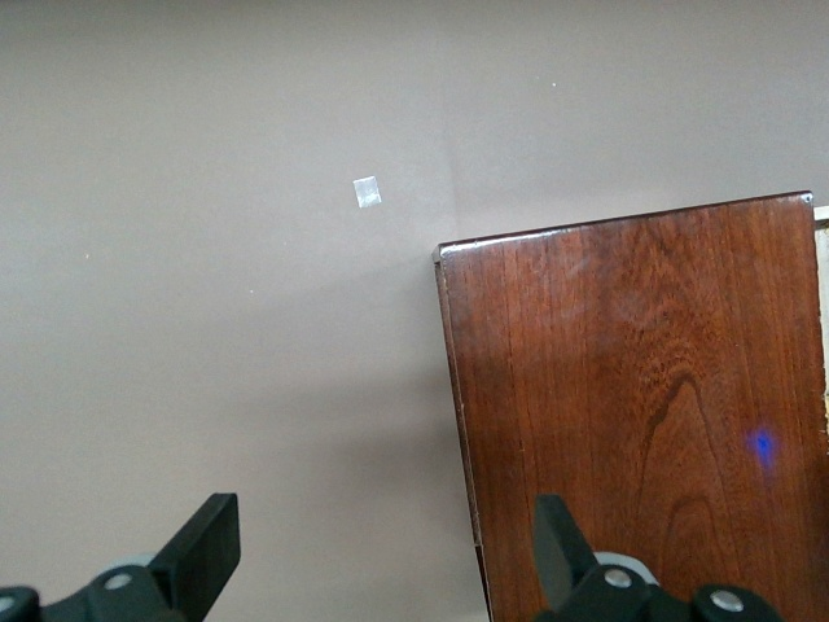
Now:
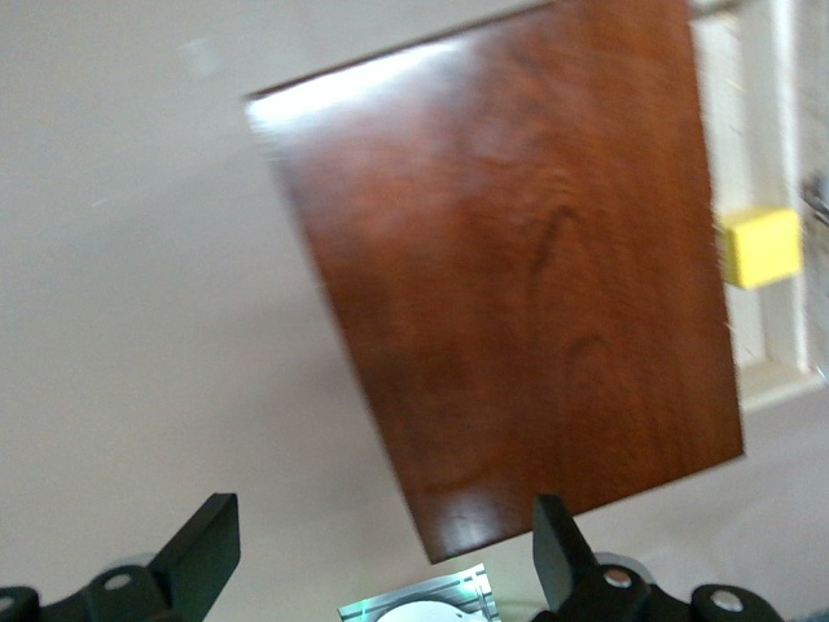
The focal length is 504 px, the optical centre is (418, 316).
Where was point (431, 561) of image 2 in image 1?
out of view
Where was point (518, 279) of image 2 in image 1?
[635, 430]
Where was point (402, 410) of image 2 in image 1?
[509, 532]
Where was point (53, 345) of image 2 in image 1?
[177, 405]
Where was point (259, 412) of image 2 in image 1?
[339, 504]
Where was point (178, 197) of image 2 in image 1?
[318, 297]
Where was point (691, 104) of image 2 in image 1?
[807, 304]
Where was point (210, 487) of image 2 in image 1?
[274, 570]
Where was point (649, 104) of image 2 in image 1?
[769, 299]
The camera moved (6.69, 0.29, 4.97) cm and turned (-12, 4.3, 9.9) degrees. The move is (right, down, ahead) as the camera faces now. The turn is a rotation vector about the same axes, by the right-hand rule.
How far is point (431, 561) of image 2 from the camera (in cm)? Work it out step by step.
Match in image 1: out of view, so can't triangulate
Estimated depth ≈ 37.7 cm
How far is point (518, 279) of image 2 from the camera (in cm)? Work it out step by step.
Match in image 1: (635, 430)
Lens distortion: small
Without the rotation = (635, 430) rotated by (12, -4.3, -9.9) degrees = (595, 288)
Shift in x = 595 - 518 = 77 px
Pixels from centre = 595 - 418 = 177 px
Depth = (focal length · move right - pixels from centre · move ahead) / shift = (504 · 6.69 - 177 · 4.97) / 77 = (3371.76 - 879.69) / 77 = 2492.07 / 77 = 32.4 cm
